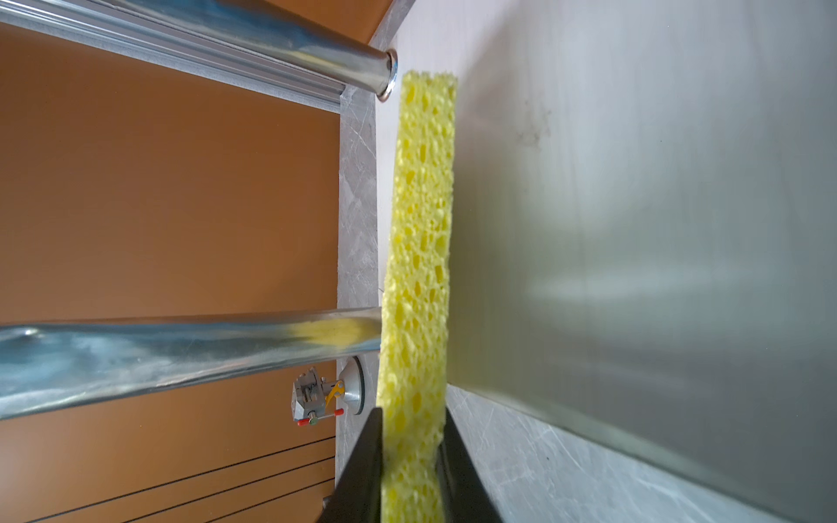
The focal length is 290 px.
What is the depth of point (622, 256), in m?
0.073
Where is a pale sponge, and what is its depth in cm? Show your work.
Pixel: (416, 284)
Edges: (383, 296), (448, 298)
Apparent span = sqrt((448 - 383)^2 + (298 - 296)^2) = 65 px
True span: about 1.7 cm
Distance = focal length * true span / apparent span = 290 * 1.7 / 65 = 7.6 cm
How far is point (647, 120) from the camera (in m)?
0.069
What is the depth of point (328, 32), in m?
0.176
